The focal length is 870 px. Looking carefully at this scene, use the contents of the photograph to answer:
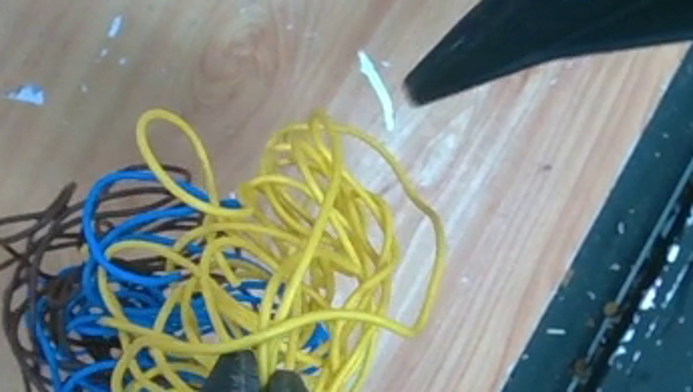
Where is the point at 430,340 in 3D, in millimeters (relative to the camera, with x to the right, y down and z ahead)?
(34, 60, 361)

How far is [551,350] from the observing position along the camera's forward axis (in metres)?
0.387

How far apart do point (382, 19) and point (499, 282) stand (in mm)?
119

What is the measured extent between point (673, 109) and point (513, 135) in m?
0.080

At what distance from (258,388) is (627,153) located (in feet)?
0.979

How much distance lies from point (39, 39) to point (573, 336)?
0.839 feet

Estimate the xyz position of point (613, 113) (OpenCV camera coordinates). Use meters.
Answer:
(0.113, -0.034, 0.388)

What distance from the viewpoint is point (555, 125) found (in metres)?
0.381

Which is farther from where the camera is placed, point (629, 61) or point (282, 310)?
point (629, 61)

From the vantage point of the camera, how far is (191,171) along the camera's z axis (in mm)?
338

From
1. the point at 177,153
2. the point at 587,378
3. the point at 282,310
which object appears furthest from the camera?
the point at 587,378

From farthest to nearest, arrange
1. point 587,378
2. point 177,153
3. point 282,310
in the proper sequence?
point 587,378 → point 177,153 → point 282,310

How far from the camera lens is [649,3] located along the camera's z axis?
17.1 centimetres

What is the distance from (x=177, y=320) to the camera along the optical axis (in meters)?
0.176

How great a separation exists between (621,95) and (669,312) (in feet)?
0.320

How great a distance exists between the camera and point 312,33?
1.163ft

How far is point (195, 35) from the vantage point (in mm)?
342

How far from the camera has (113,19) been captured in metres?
0.334

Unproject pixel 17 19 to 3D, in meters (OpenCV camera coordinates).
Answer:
(-0.125, -0.067, 0.324)

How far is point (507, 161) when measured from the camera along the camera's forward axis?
0.374 m

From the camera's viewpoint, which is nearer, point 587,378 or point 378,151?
point 378,151
